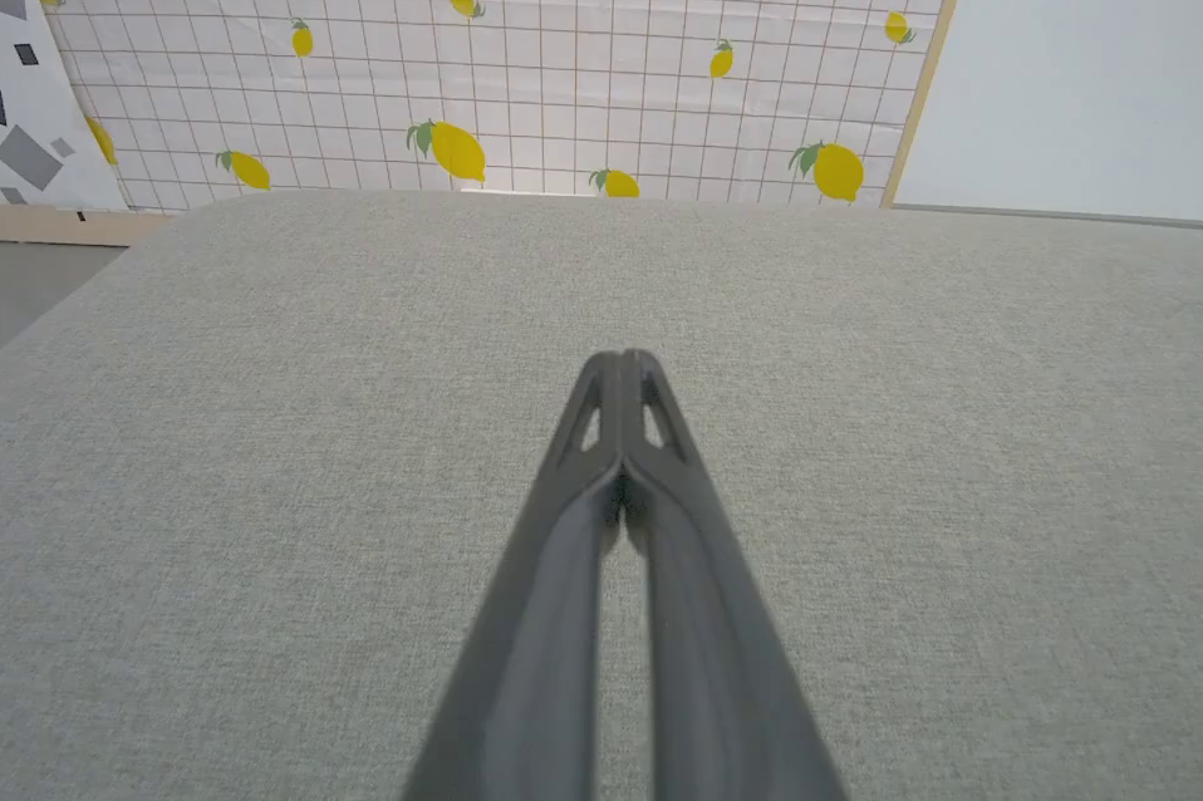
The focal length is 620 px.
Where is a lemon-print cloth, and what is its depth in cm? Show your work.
Location: (590, 49)
Edges: (62, 53), (926, 53)
Apparent size = 926 - 62 = 864 px
Actual size ≈ 115.2 cm
Distance = focal length × actual size / apparent size = 620 × 115.2 / 864 = 82.7 cm
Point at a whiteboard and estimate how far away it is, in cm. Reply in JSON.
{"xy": [1170, 77], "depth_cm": 90.0}
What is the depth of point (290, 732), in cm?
16.1
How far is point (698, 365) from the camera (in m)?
0.278
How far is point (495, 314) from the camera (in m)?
0.309
